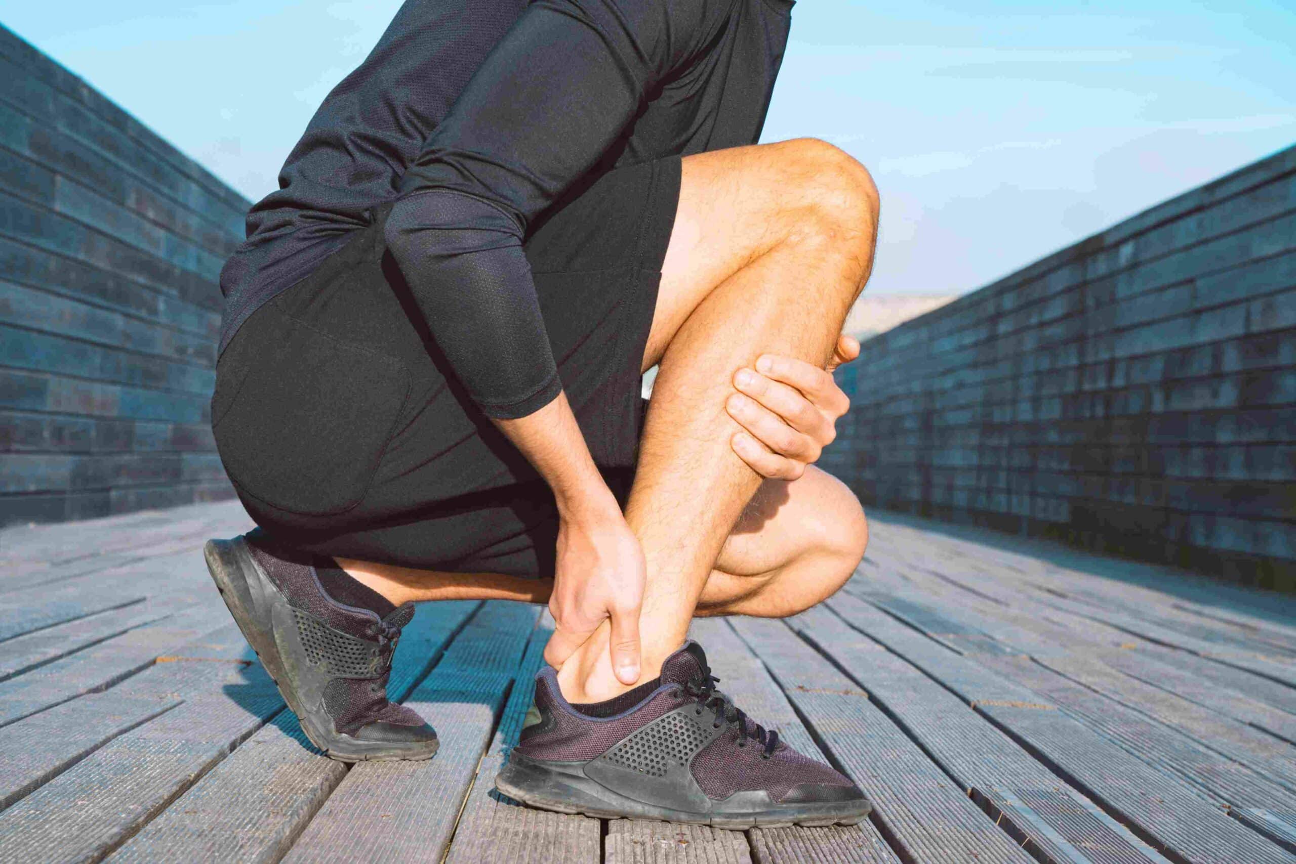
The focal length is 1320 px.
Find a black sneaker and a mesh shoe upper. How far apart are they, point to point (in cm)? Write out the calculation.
Black sneaker: at (672, 758), depth ~ 106.2 cm
Mesh shoe upper: at (676, 733), depth ~ 106.9 cm
Gap across the image ~ 1.9 cm
Depth gap = 106.9 - 106.2 = 0.7 cm
Straight-line distance = sqrt(gap across the image**2 + depth gap**2) = sqrt(1.9**2 + 0.7**2) = 2.0 cm
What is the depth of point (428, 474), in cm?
113.2
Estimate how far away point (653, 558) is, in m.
1.076
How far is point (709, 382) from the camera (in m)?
1.111
